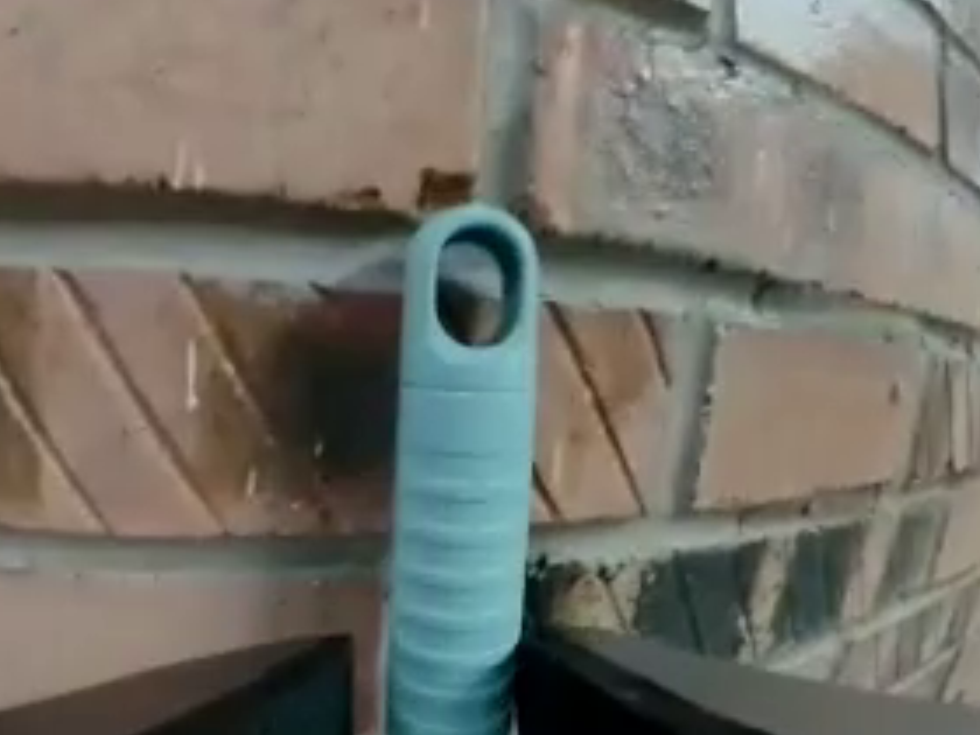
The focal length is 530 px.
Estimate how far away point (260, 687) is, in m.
0.074
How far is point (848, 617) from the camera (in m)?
0.167
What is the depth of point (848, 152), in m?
0.128
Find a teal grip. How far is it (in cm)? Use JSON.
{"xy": [463, 397], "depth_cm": 8.8}
